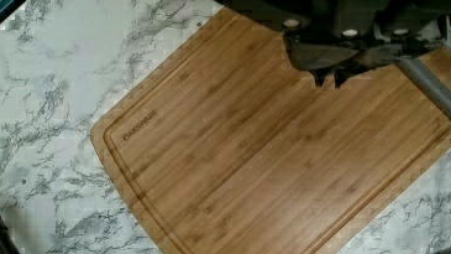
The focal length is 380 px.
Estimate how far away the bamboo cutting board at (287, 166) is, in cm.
43.3
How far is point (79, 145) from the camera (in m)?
0.452
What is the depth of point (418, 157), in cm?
40.5
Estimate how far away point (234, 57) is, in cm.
44.4
